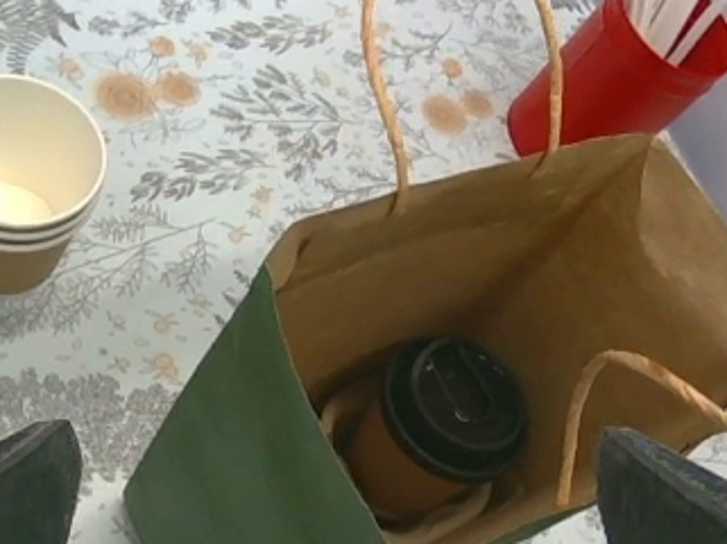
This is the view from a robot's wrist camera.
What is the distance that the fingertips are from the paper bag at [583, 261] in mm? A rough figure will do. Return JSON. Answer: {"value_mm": 323}
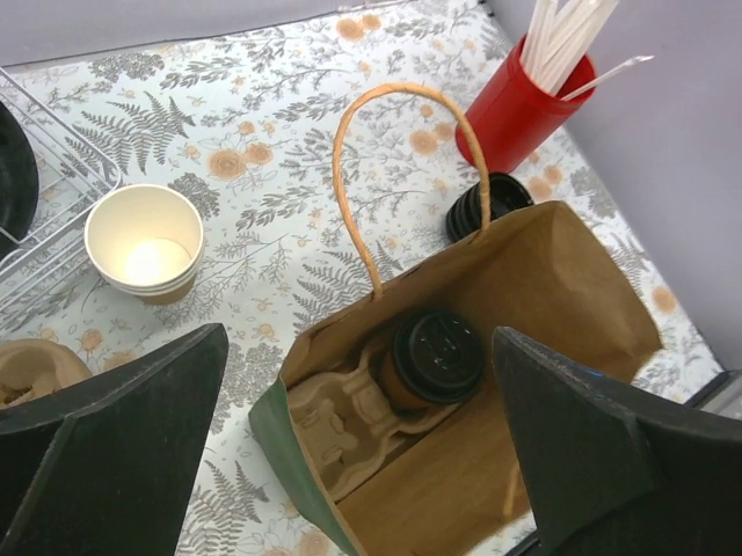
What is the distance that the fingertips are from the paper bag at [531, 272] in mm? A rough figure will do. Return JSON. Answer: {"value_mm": 220}
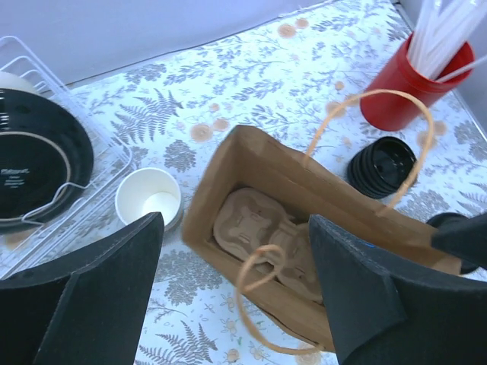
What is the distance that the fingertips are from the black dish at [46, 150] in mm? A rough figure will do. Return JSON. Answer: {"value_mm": 369}
